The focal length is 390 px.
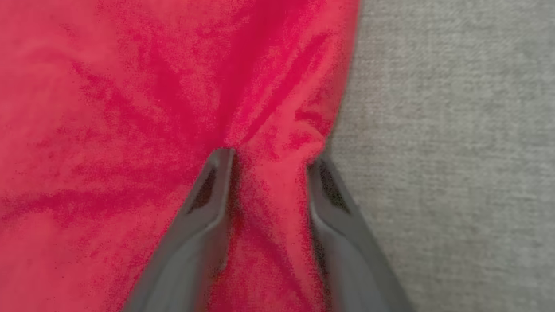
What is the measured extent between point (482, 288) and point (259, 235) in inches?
1.92

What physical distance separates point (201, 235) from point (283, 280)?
0.023 m

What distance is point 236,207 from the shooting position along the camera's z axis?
0.096 m

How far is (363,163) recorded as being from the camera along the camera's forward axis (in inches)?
3.76

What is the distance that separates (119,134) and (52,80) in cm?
2.6

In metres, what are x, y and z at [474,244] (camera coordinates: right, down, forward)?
(0.042, 0.019, 0.083)

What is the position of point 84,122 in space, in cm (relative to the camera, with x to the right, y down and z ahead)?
(-5.2, -0.9, 10.6)

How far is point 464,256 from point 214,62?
0.252ft

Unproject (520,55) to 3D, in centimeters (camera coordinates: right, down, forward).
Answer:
(6.0, -2.5, 9.5)

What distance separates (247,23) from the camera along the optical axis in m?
0.104

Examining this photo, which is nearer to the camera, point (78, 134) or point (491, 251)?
point (491, 251)

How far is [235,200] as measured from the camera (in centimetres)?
9.6

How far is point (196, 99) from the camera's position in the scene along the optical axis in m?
0.106

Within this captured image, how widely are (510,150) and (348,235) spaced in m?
0.044

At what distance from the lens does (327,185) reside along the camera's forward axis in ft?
0.289

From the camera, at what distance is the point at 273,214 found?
0.294 feet

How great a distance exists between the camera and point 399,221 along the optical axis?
8.9cm

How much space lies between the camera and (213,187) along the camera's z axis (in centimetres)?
8.9

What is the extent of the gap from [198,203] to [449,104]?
64 millimetres

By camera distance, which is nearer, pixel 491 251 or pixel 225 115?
pixel 491 251

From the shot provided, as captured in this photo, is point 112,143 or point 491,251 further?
point 112,143
